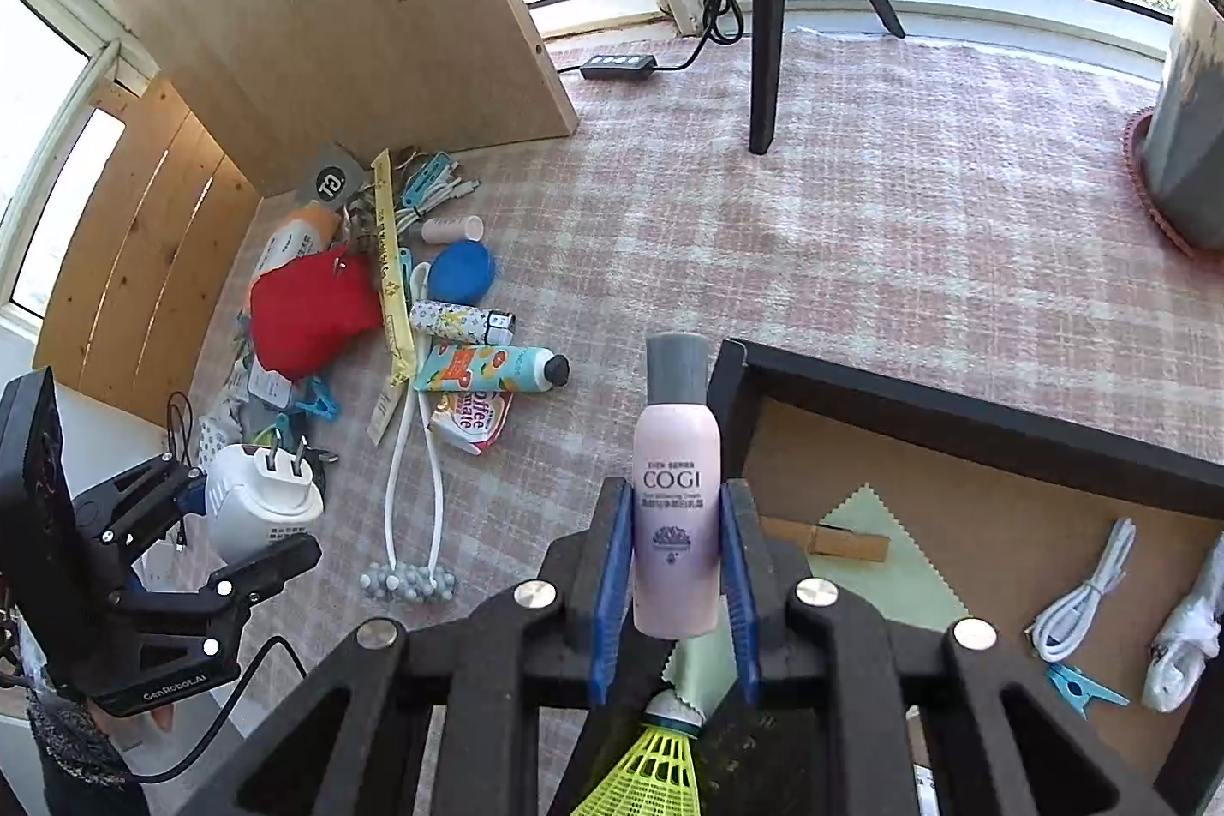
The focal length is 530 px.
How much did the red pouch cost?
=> The photo can't tell me what the pouch cost.
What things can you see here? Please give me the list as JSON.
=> ["pink bottle with grey cap", "black grippers", "white plug adapter", "red pouch", "blue round object", "tube with black cap", "yellow strip", "white handled tool with grey beads", "yellow shuttlecock", "black-edged tray", "green cloth", "white cables", "blue clothespin", "plant pot", "checked cloth"]
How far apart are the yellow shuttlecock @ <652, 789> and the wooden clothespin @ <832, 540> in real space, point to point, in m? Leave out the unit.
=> 0.136
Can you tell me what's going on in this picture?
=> A black gripper holds up a small pink bottle with a grey cap, above a checked cloth scattered with household odds and ends and a black-edged tray, while a second gripper on the left holds a white plug adapter.
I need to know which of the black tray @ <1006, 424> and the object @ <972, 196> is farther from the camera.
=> object @ <972, 196>
